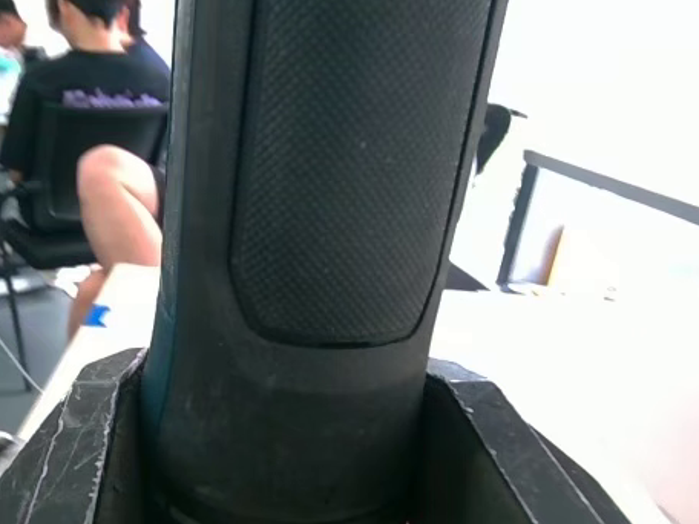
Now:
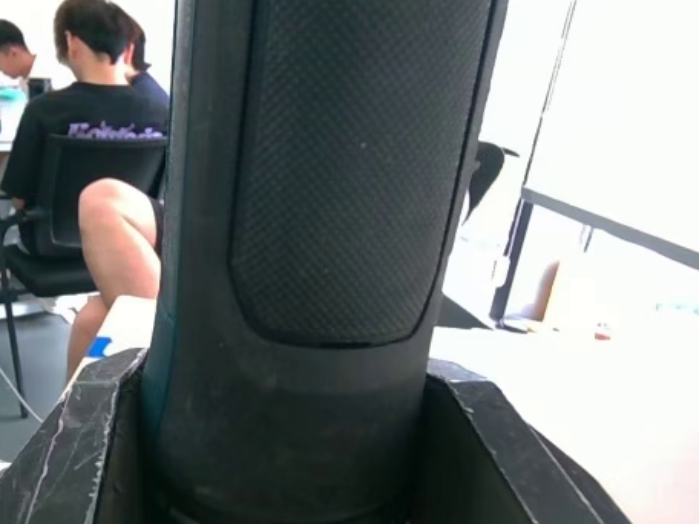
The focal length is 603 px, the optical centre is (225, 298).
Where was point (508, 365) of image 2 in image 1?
[511, 332]
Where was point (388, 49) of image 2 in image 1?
on the gripper
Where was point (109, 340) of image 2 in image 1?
[107, 309]
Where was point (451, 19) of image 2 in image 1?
on the gripper
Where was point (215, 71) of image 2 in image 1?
on the gripper
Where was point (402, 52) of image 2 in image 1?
on the gripper
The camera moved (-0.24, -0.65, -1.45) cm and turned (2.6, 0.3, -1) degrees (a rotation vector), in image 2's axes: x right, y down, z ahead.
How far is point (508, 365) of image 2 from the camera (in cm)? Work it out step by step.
Match in image 1: (511, 332)
Lens distortion: small
Without the rotation = (511, 332) rotated by (-2.6, -0.3, 1) degrees = (507, 364)
Parallax in x = 507 - 508 = -1 px, too small to triangulate
Depth by eye ≈ 62.4 cm
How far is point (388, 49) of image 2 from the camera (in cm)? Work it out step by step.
Match in image 1: it moves with the camera, so can't triangulate
Depth by eye ≈ 5.7 cm
